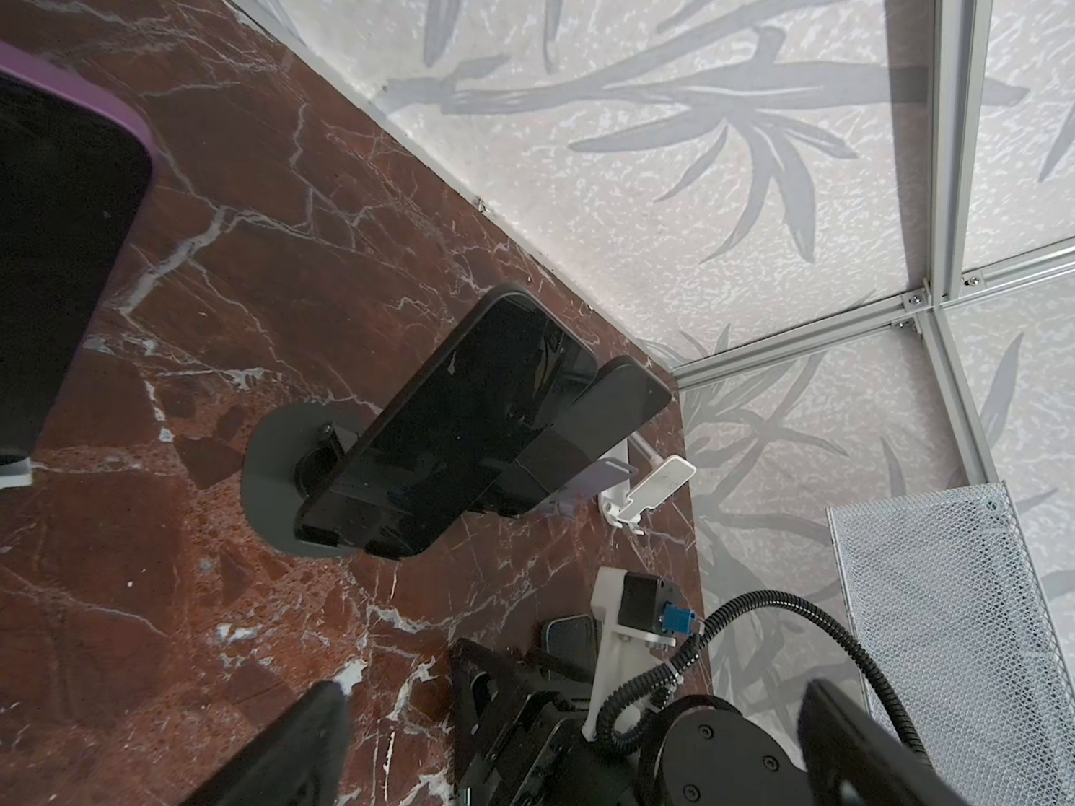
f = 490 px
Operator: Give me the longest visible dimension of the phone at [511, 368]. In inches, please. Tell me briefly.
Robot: The length of the phone at [511, 368] is about 5.7 inches.
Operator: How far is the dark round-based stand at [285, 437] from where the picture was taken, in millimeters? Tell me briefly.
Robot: From the lens, the dark round-based stand at [285, 437] is about 270 millimeters away.
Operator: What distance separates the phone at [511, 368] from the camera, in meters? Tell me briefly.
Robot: The estimated depth of the phone at [511, 368] from the camera is 0.212 meters.
